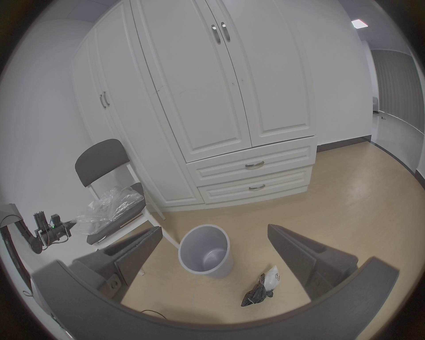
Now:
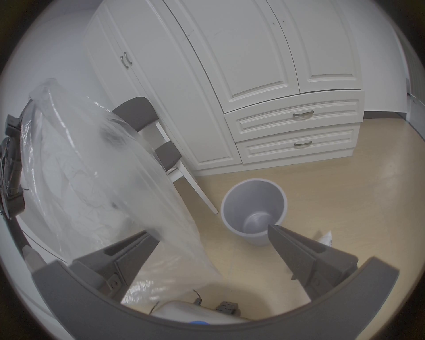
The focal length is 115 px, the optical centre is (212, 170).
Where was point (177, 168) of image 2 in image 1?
[141, 214]
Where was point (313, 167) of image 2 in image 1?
[268, 205]
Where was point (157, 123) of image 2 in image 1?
[128, 164]
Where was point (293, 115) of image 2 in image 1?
[246, 166]
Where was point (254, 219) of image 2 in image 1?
[212, 255]
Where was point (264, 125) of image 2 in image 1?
[220, 173]
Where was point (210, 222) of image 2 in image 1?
[175, 257]
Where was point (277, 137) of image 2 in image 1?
[233, 183]
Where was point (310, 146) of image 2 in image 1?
[264, 188]
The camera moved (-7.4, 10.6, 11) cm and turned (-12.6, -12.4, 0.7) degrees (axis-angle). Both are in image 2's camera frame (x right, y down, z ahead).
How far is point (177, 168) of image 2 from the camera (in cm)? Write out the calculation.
In image 1: (141, 214)
Lens distortion: too large to triangulate
Depth ≈ 46.3 cm
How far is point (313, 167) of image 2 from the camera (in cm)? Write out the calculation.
In image 1: (268, 205)
Lens distortion: too large to triangulate
Depth ≈ 58.5 cm
